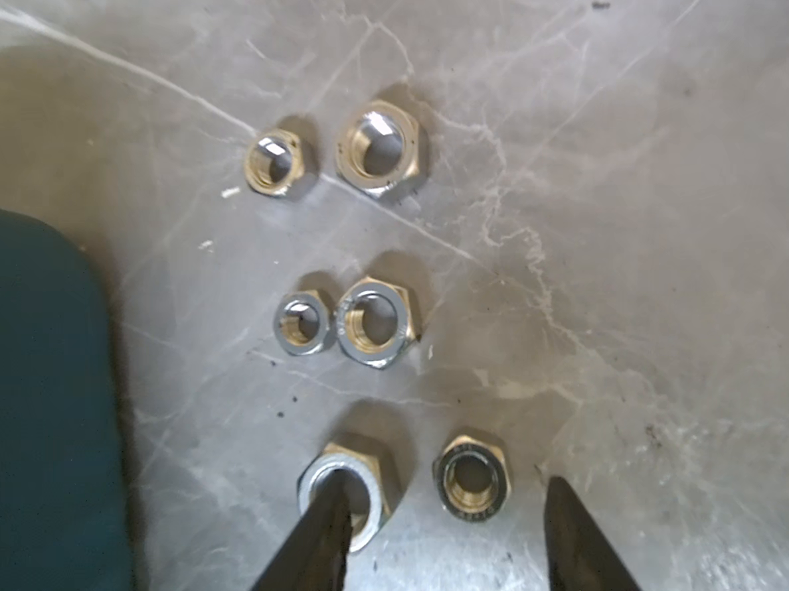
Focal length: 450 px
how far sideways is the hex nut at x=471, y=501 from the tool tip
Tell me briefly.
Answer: Best guess: 0.8 cm to the right.
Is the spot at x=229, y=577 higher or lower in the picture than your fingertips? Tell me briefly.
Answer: In the picture, the spot at x=229, y=577 appears lower than the fingertips.
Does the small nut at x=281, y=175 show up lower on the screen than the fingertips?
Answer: No.
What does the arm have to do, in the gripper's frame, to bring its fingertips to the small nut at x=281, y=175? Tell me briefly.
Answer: Roughly 5.1 cm to the left, 4.3 cm up and 7.2 cm forward.
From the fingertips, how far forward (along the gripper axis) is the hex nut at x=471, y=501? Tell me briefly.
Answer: 1.3 cm.
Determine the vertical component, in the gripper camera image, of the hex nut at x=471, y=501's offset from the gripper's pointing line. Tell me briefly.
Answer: 1.8 cm down.
